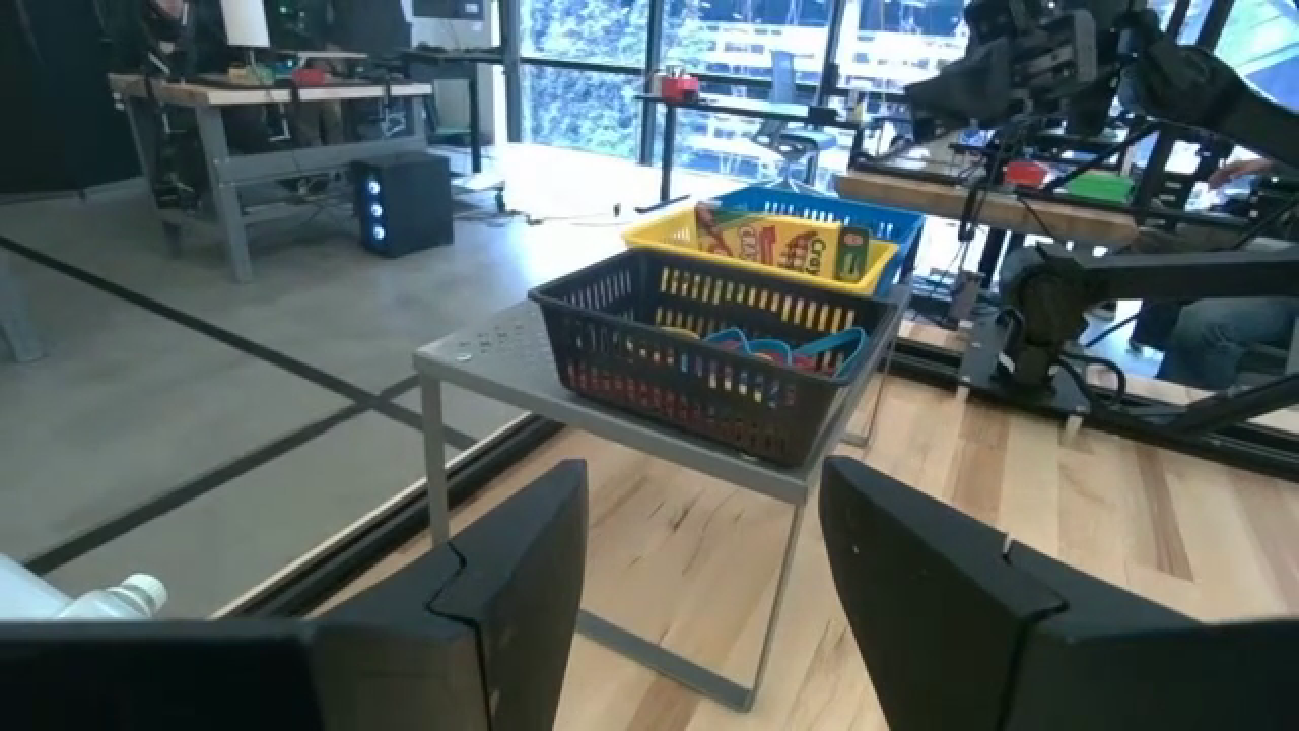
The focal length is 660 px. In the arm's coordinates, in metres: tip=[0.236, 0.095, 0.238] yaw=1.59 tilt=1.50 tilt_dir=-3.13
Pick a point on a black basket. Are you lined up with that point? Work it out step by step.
Black basket: pixel (691, 386)
Where the gripper would land, going straight down: below the picture
Gap right in the picture: about 0.010 m
Gap up in the picture: about 0.170 m
Picture right, in the arm's axes = (cos(yaw), sin(yaw)) = (cos(1.59), sin(1.59)) = (-0.019, 1.000)
Picture up, in the arm's axes = (-sin(yaw), cos(yaw)) = (-1.000, -0.019)
Move = gap right * picture right + gap up * picture up = 0.010 * (-0.019, 1.000) + 0.170 * (-1.000, -0.019) = (-0.170, 0.007) m
Target = tip + move = (0.236, 0.095) + (-0.170, 0.007) = (0.066, 0.102) m
Length of the move = sqrt((-0.170)^2 + 0.007^2) = 0.170 m
Lined up (within 0.02 m)? 0.170 >= 0.02, so no
